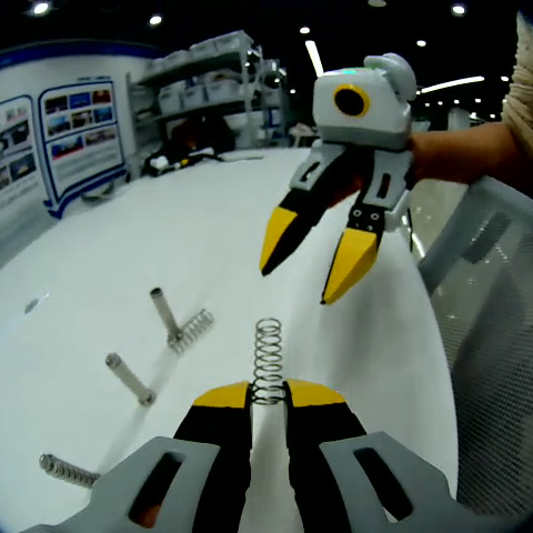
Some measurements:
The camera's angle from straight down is 56°.
